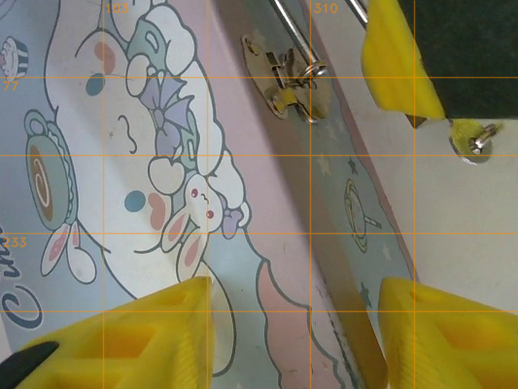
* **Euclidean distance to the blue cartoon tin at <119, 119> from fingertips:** 0.067 m
